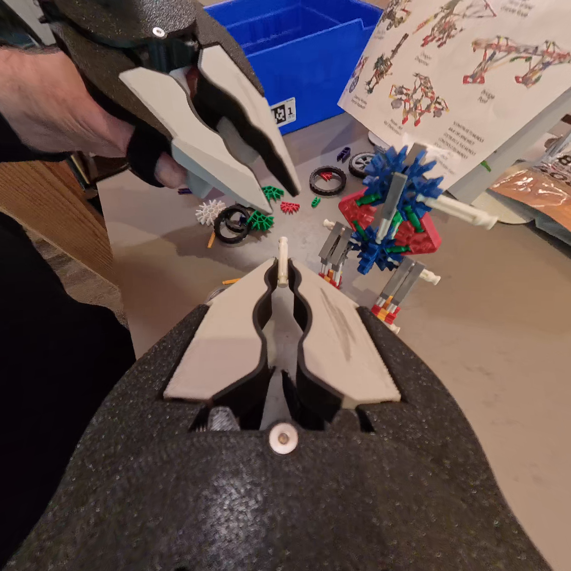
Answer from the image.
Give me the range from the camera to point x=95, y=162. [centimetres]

~36.5 cm

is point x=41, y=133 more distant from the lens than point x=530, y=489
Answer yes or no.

yes

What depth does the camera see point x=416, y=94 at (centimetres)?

~18.3 cm

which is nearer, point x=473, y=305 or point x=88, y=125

point x=88, y=125

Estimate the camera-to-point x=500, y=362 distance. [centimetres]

~18.6 cm

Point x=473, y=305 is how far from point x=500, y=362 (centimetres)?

~4.8 cm

